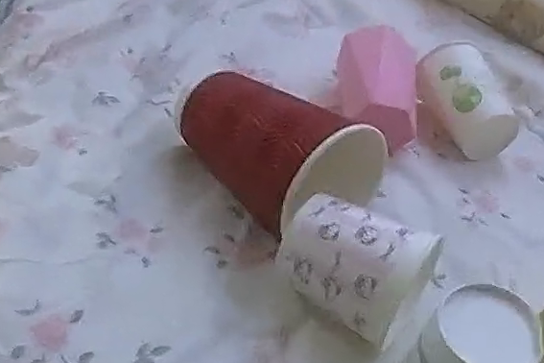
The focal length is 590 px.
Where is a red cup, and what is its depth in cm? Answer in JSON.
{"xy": [274, 149], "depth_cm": 32.7}
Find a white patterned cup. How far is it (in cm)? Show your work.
Pixel: (349, 261)
Opposite edges: (293, 217), (417, 297)
Apparent span = √((417 − 293)² + (297 − 217)²) = 148 px
Physical span ≈ 7.6 cm
Depth = focal length × physical span / apparent span = 590 × 7.6 / 148 = 30.3 cm
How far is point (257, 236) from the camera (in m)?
0.365
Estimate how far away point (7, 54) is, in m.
0.453
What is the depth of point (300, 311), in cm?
33.2
